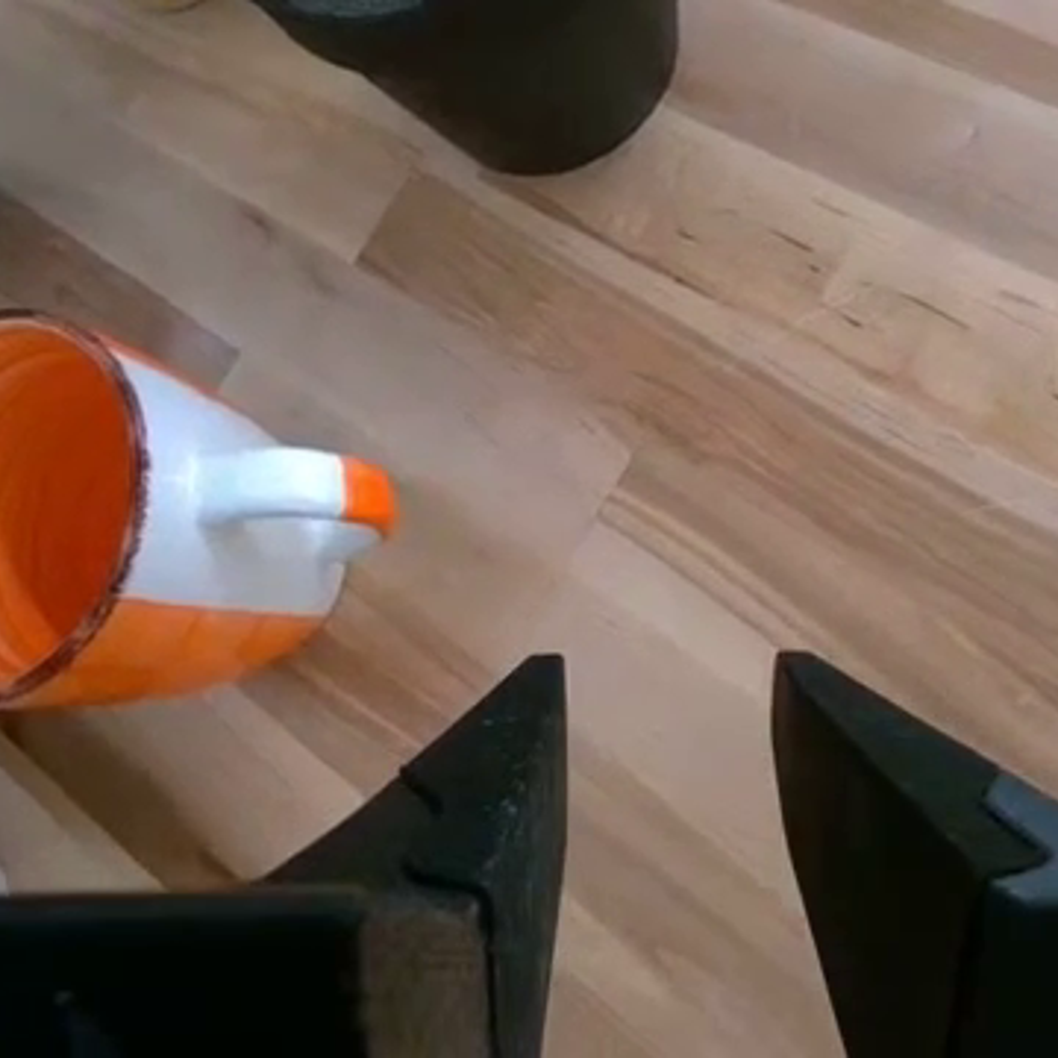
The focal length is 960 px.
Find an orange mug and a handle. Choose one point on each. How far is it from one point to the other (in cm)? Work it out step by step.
Orange mug: at (168, 533), depth ≈ 19.8 cm
Handle: at (271, 483), depth ≈ 20.5 cm
Offset in the image plane ≈ 2.2 cm
Depth offset = 20.5 - 19.8 = 0.7 cm
Distance = √(offset in the image plane² + depth offset²) = √(2.2² + 0.7²) = 2.3 cm
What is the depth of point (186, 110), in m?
0.347
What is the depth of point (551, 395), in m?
0.285
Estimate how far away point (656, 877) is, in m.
0.252
